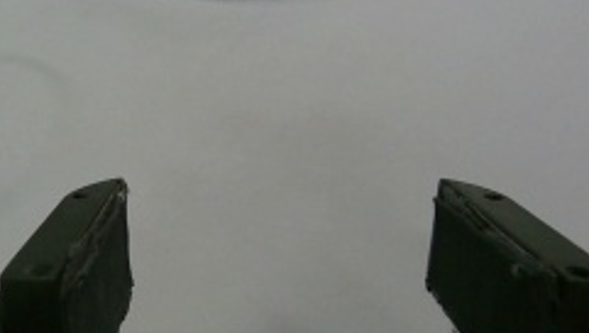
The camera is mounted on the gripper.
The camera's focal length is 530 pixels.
If you measured from the camera, would the spot at pixel (580, 104) or the spot at pixel (558, 324) be closer?
Answer: the spot at pixel (558, 324)
How far is the spot at pixel (23, 153) from the spot at pixel (353, 153)? Roughly is fine. Write numbers in words.
Answer: eleven centimetres
Depth reading at the spot at pixel (399, 160)? Roughly is fine. Write numbers in words.
Answer: eighteen centimetres
Depth reading at the spot at pixel (353, 153)? Roughly is fine. Write numbers in words.
Answer: eighteen centimetres
distance camera the spot at pixel (531, 62)
Roughly is fine. Write numbers in words.
Answer: twenty-one centimetres
The spot at pixel (23, 153) — depth? Roughly is fine. Write numbers in words.
Answer: eighteen centimetres
